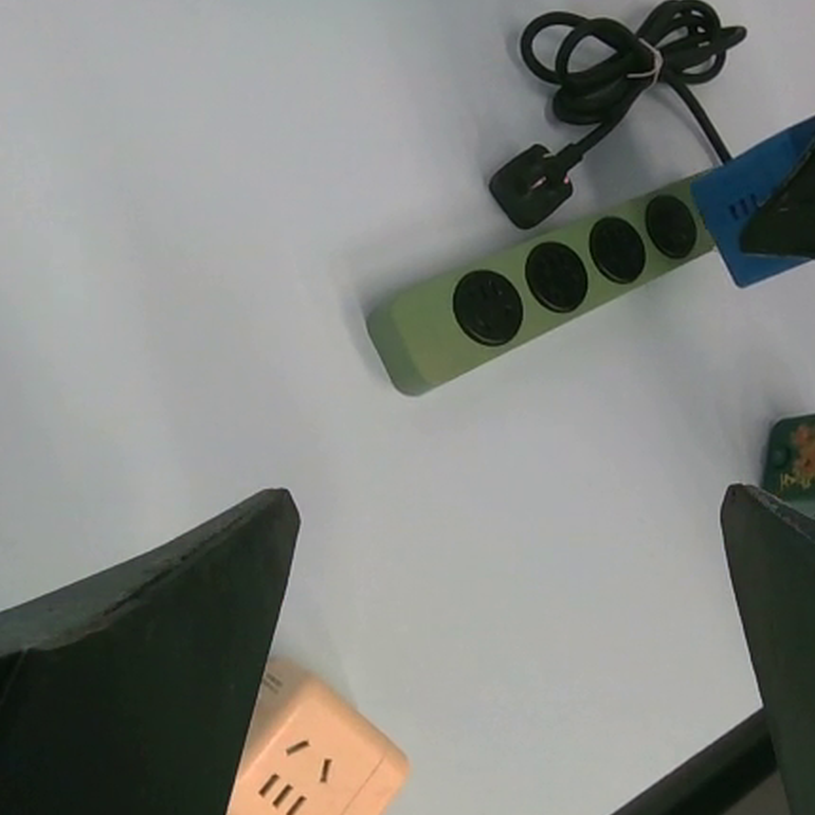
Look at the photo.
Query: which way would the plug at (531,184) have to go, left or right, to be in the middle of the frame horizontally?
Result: left
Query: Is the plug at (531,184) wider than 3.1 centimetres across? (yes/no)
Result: yes
